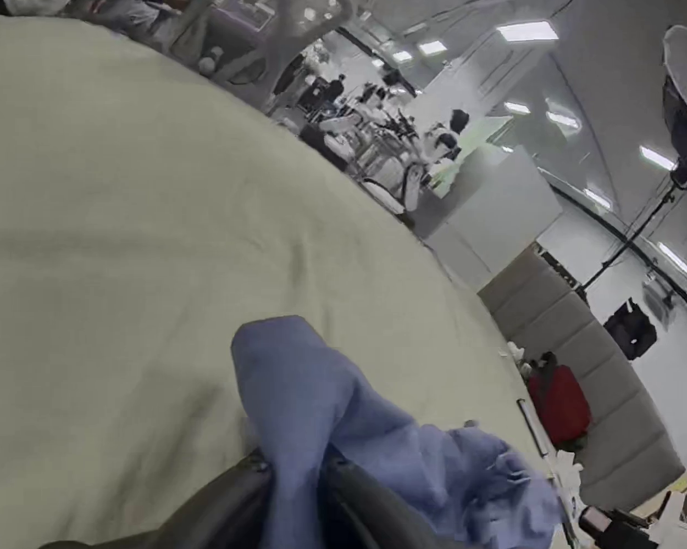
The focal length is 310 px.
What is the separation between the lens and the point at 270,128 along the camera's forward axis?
0.78 meters

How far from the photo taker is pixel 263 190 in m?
0.40

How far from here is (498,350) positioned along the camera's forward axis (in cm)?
88.8

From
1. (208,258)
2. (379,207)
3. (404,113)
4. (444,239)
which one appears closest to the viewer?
(208,258)

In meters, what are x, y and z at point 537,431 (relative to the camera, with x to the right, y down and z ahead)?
(0.502, 0.369, 0.629)

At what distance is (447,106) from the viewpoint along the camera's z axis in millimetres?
5096

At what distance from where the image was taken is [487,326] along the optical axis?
1.01 metres

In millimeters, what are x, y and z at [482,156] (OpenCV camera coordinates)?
(1702, -1453, 3466)

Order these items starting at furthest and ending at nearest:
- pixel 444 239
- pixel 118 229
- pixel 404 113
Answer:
pixel 444 239
pixel 404 113
pixel 118 229

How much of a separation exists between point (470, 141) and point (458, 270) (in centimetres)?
172.1

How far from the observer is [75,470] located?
68 millimetres

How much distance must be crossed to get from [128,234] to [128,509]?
0.16 metres

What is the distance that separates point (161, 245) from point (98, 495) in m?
0.16

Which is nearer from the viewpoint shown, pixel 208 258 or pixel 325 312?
pixel 208 258

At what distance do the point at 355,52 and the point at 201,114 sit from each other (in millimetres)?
6693

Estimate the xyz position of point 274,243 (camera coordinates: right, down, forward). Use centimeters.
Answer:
(-6.9, -3.2, 31.0)

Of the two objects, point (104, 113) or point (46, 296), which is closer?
point (46, 296)

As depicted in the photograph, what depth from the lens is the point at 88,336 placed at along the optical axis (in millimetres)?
108

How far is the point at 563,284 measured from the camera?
3.491 ft

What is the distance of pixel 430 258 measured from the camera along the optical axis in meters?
1.05

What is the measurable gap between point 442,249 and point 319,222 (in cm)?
317.2

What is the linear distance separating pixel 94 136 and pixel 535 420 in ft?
3.40

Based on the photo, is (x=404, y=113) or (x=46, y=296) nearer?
(x=46, y=296)
